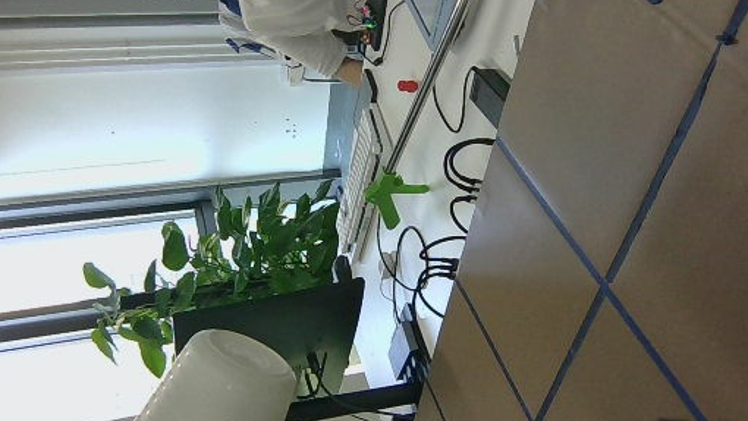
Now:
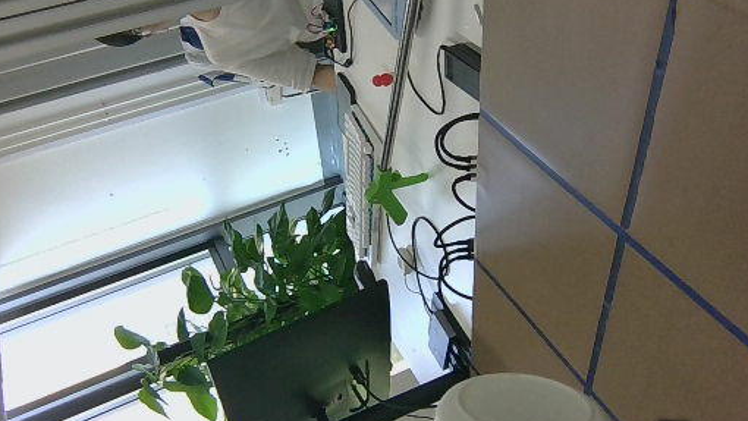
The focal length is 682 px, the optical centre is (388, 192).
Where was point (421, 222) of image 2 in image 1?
[411, 231]
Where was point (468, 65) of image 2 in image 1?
[495, 91]
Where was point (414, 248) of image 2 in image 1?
[397, 255]
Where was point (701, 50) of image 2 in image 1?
[721, 130]
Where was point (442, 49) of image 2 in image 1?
[473, 70]
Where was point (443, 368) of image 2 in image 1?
[397, 379]
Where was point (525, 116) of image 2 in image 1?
[538, 153]
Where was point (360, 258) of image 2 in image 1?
[341, 253]
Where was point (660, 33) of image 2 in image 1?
[687, 104]
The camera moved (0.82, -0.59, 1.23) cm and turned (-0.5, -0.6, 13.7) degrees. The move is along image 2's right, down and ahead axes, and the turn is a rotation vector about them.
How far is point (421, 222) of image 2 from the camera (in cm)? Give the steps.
In image 1: (411, 231)
Lens distortion: small
With the camera's turn undone = (411, 231) rotated by (0.5, 0.6, -13.7) degrees = (426, 218)
Parallax in x = 426 - 421 = 5 px, too small to triangulate
Depth ≈ 128.0 cm
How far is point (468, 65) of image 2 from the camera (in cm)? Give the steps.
In image 1: (495, 91)
Lens distortion: small
With the camera's turn undone = (495, 91) rotated by (0.5, 0.6, -13.7) degrees = (475, 61)
Parallax in x = 475 - 468 = 7 px, too small to triangulate
Depth ≈ 86.6 cm
